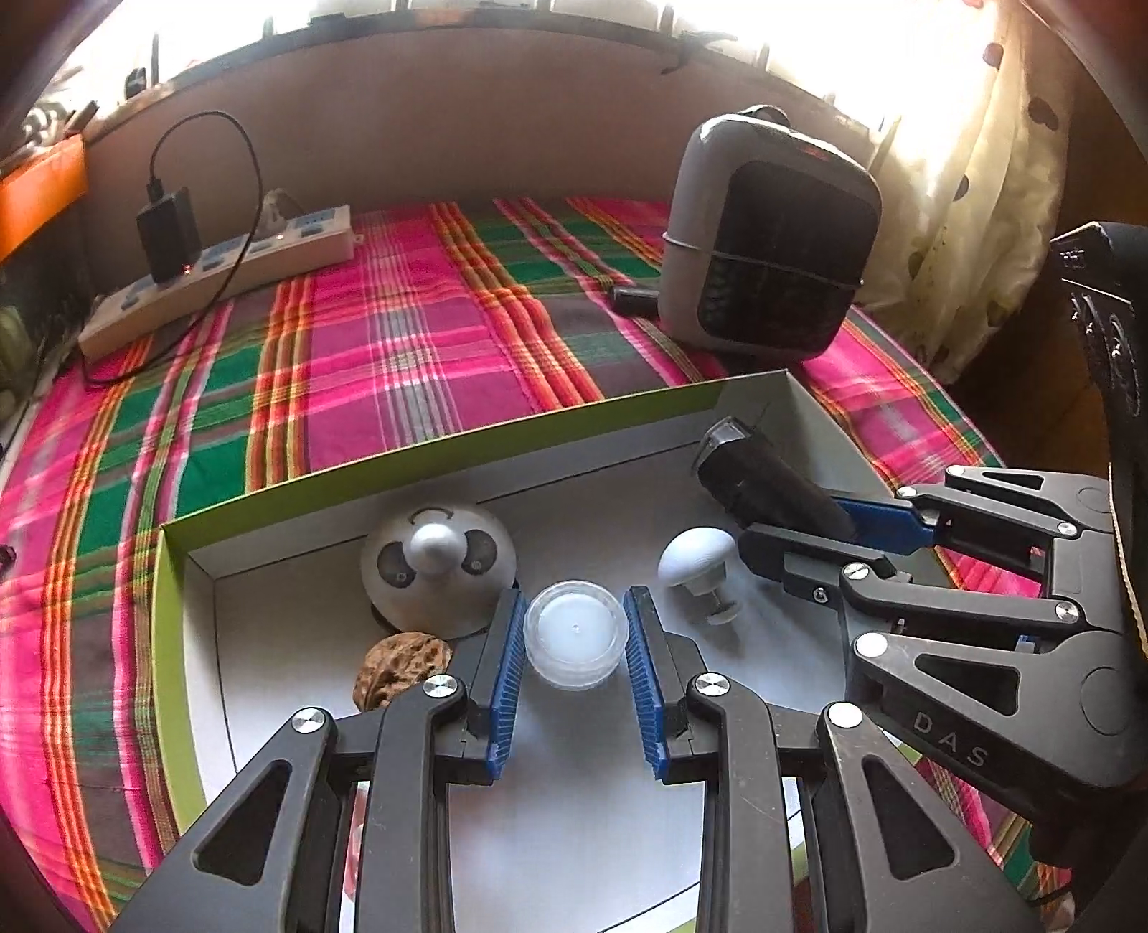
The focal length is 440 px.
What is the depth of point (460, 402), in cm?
18.0
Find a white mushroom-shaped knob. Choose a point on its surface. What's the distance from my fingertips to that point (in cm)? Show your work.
Where the fingertips would meet: pixel (572, 603), depth: about 13.1 cm
White mushroom-shaped knob: pixel (436, 549), depth: about 11.4 cm
Forward = object depth - fingertip depth = 11.4 - 13.1 = -1.7 cm
Right of the fingertips: about -3.6 cm
Down from the fingertips: about -1.8 cm
Straight-line distance = sqrt(forward^2 + right^2 + down^2) = sqrt((-1.7)^2 + (-3.6)^2 + (-1.8)^2) = 4.4 cm
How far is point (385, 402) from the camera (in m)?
0.175
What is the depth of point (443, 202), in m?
0.350
